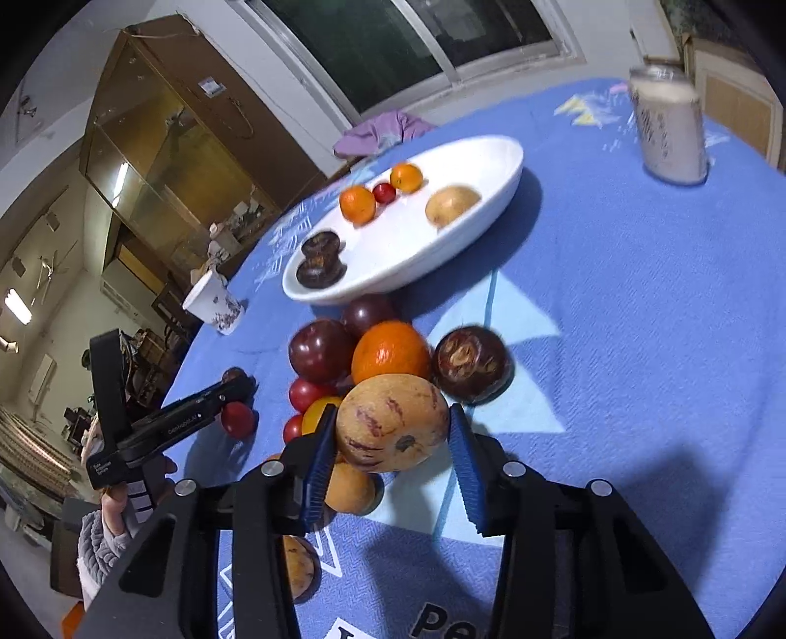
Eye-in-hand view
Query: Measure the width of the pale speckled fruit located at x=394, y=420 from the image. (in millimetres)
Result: about 42 mm
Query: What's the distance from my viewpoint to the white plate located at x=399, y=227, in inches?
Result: about 11.3 in
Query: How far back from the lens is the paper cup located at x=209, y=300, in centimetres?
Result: about 37.2 cm
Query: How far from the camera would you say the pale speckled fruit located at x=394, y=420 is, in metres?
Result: about 0.102 m
